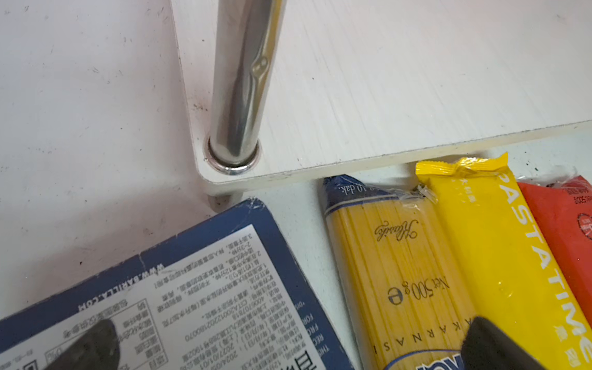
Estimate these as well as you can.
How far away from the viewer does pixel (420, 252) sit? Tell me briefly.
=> It's roughly 24.7 cm from the lens.
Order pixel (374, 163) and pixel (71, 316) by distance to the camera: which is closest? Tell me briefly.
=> Pixel (71, 316) is the nearer one.
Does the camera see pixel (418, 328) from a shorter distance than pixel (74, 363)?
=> no
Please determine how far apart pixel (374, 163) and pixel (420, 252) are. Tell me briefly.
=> That's roughly 7.2 cm.
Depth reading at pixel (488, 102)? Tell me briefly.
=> Roughly 26.2 cm.
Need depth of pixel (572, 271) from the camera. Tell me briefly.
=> Roughly 27.2 cm from the viewpoint.
